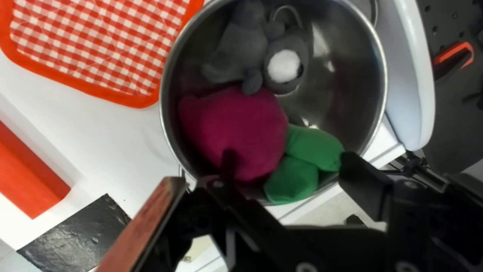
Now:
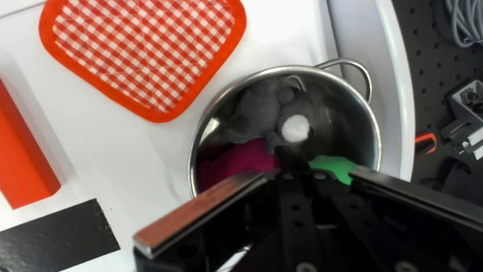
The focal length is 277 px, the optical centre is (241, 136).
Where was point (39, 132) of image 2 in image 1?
[35, 143]
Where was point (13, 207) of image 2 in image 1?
[31, 217]
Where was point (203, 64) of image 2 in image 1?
[173, 32]
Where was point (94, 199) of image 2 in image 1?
[106, 194]
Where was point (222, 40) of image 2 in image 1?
[185, 2]
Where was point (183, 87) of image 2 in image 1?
[159, 63]
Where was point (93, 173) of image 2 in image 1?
[98, 171]
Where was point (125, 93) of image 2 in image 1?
[102, 85]
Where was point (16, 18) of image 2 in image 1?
out of view
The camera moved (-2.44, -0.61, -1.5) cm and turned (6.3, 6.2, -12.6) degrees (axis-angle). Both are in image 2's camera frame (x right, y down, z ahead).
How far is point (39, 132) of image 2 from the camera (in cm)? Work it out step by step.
In image 1: (35, 143)
Lens distortion: small
Without the rotation = (35, 143) rotated by (-6.3, -6.2, 12.6) degrees = (-15, 122)
Disparity in x = -15 - 39 = -54 px
Pixels from centre = -15 - 241 = -256 px
Depth = (focal length · move right - pixels from centre · move ahead) / disparity = (277 · (-2.44) - (-256) · (-1.5)) / (-54) = (-675.88 - 384) / (-54) = -1059.88 / (-54) = 19.6 cm
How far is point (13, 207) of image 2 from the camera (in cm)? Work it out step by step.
In image 1: (31, 217)
Lens distortion: small
Without the rotation = (31, 217) rotated by (-6.3, -6.2, 12.6) degrees = (-47, 202)
Disparity in x = -47 - 13 = -60 px
Pixels from centre = -47 - 241 = -288 px
Depth = (focal length · move right - pixels from centre · move ahead) / disparity = (277 · (-2.44) - (-288) · (-1.5)) / (-60) = (-675.88 - 432) / (-60) = -1107.88 / (-60) = 18.5 cm
